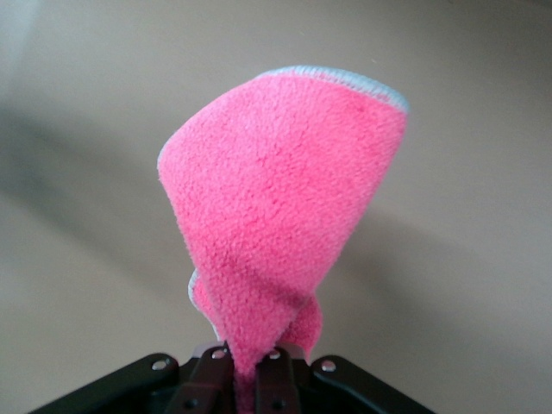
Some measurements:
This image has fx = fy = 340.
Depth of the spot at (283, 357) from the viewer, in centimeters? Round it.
approx. 12 centimeters
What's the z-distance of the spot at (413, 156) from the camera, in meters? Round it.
approx. 0.39 meters
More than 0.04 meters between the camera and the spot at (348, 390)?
yes
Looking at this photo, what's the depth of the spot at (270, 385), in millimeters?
approx. 95 millimeters
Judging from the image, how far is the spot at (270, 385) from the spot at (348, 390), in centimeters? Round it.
approx. 2 centimeters
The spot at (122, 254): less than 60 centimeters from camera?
yes
